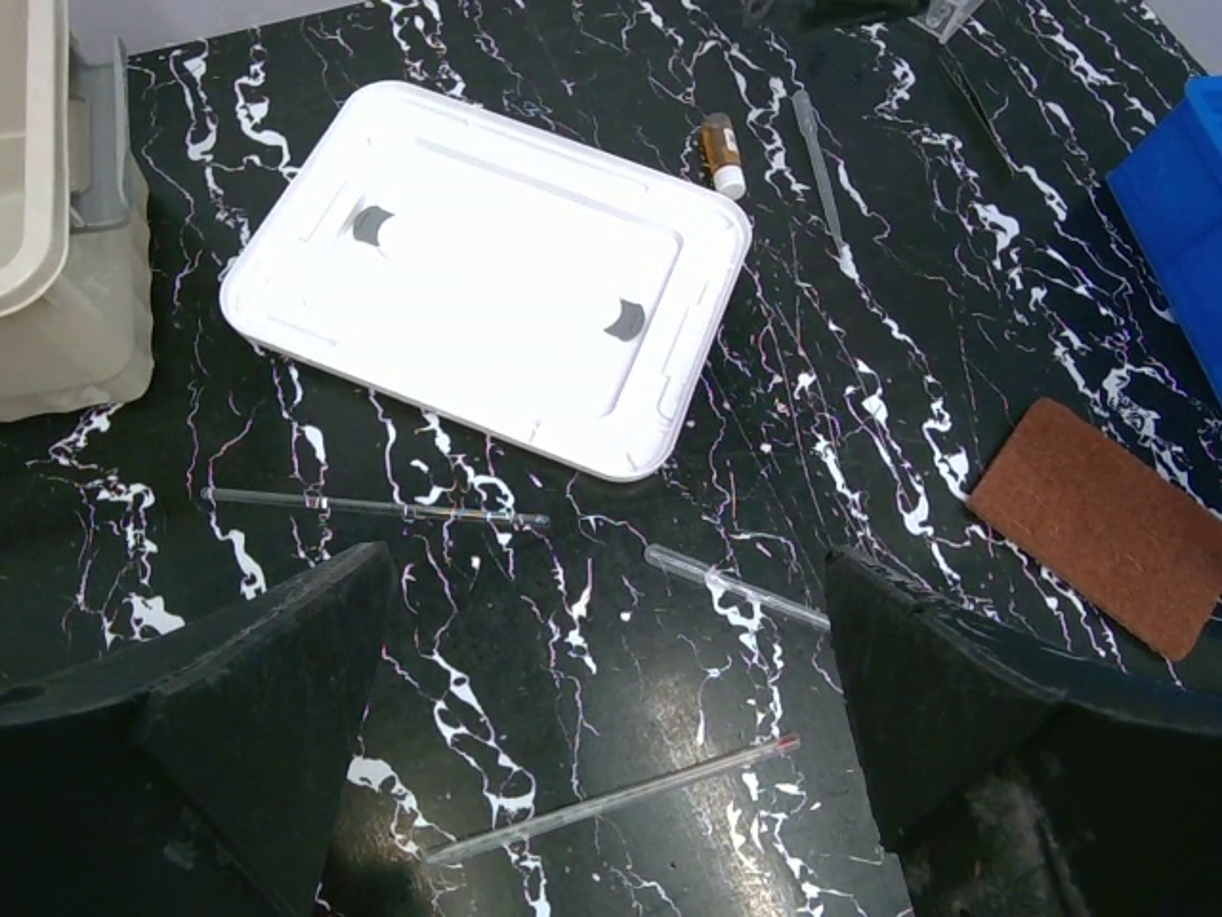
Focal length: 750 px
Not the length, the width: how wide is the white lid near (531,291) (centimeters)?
29 centimeters.
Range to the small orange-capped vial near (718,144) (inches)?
21 inches.
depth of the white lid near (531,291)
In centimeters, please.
48 centimeters.
